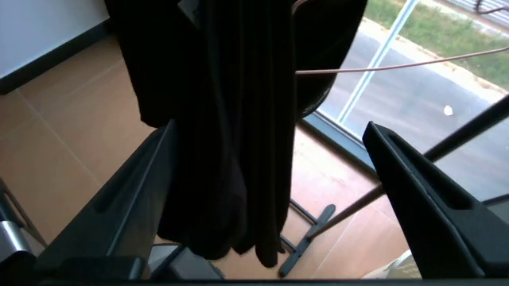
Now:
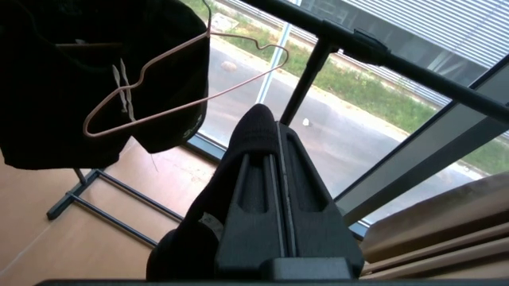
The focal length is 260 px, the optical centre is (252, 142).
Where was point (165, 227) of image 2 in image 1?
hidden
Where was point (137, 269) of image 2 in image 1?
hidden
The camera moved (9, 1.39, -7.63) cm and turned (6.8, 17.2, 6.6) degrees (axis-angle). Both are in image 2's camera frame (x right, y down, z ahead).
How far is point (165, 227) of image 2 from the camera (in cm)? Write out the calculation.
In image 1: hidden, so can't triangulate
Depth by eye ≈ 120.8 cm
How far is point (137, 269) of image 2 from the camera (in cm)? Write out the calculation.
In image 1: hidden, so can't triangulate
Depth by eye ≈ 108.0 cm
